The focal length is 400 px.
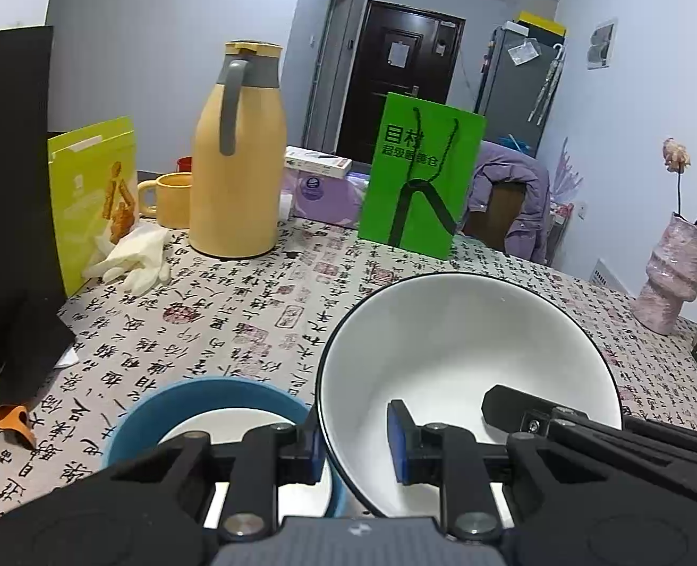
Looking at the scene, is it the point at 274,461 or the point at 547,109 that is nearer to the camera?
the point at 274,461

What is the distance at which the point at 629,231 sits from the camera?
4.529 feet

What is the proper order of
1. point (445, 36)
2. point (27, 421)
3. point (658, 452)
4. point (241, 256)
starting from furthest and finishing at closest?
point (445, 36) > point (241, 256) > point (27, 421) > point (658, 452)

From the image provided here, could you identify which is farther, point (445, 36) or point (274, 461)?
point (445, 36)

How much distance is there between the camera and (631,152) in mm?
1433

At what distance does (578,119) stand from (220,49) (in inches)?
101.18

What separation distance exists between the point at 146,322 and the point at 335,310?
237 millimetres

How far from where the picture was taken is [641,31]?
50.75 inches

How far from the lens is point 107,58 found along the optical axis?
2596 millimetres

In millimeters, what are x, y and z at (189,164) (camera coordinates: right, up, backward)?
(-1225, 924, -2806)

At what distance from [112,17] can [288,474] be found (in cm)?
392.4

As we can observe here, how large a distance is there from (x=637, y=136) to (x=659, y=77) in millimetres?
322

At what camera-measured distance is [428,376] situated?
0.561ft

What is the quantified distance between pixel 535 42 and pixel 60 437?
3.497 metres

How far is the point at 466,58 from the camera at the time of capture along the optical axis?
413.3cm

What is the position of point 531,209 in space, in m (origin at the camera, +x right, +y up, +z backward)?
(0.632, 0.263, -1.265)

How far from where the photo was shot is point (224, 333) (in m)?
0.429

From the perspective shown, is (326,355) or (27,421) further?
(27,421)

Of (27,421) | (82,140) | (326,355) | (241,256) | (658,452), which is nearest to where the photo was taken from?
(658,452)

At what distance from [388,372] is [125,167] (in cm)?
54.1

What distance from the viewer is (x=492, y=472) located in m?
0.087

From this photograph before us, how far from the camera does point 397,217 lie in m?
0.713

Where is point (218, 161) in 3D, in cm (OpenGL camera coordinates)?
(-17.8, 16.8, -50.8)
